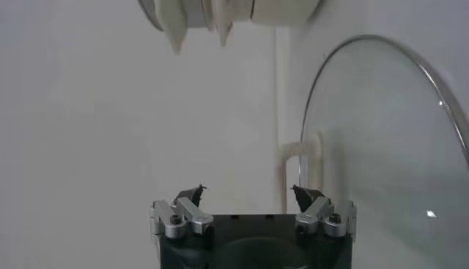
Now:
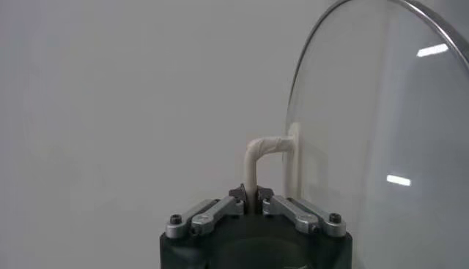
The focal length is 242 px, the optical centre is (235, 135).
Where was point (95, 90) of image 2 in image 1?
out of view
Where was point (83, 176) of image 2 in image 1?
out of view
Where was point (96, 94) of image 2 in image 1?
out of view
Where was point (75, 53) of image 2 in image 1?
out of view
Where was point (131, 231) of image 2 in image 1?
out of view
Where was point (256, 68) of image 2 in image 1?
[158, 97]
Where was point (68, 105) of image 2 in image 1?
out of view
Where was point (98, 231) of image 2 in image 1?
out of view
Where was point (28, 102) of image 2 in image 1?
out of view
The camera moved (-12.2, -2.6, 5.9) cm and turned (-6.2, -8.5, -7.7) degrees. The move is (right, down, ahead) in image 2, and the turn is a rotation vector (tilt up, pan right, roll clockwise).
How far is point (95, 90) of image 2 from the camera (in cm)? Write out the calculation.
Match in image 1: out of view, so can't triangulate
Depth ≈ 48.5 cm
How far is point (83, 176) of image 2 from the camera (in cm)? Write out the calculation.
Match in image 1: out of view, so can't triangulate
Depth ≈ 49.1 cm
